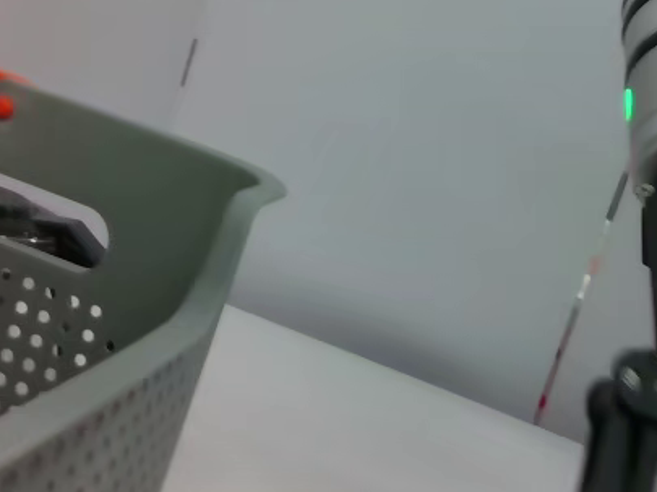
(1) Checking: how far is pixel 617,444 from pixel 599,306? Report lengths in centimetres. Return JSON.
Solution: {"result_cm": 57.5}
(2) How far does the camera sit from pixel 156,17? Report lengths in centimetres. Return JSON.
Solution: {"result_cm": 87.1}
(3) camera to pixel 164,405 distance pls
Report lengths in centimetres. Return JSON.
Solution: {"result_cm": 31.2}
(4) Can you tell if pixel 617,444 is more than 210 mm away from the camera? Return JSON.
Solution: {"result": true}
